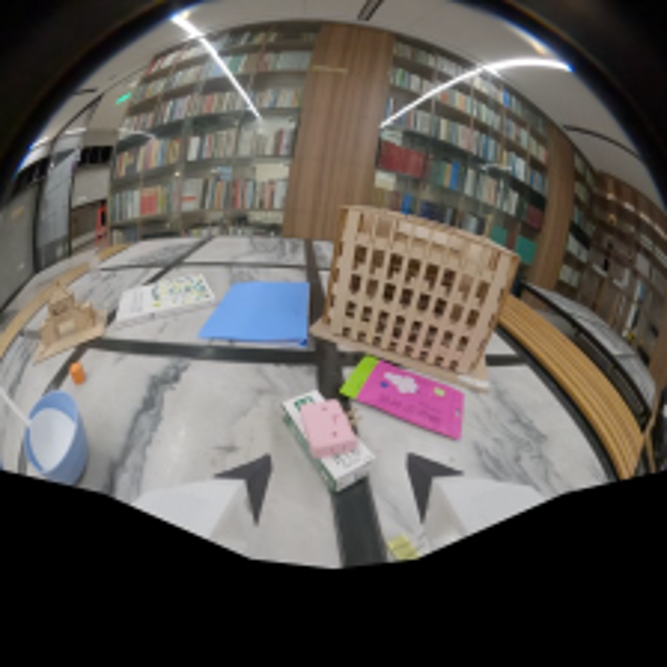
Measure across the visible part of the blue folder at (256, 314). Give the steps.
Actual size ~ 22.7 cm
Edge pixels: (212, 314), (308, 314)
Size in pixels = 308 - 212 = 96 px
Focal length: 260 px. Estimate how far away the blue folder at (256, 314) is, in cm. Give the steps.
Depth = focal length * actual size / size in pixels = 260 * 22.7 / 96 = 61.5 cm
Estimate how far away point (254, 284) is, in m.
0.737
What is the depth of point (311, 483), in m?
0.264
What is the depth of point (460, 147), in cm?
170.9
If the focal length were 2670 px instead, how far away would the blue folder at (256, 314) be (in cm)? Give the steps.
Depth = focal length * actual size / size in pixels = 2670 * 22.7 / 96 = 631.3 cm
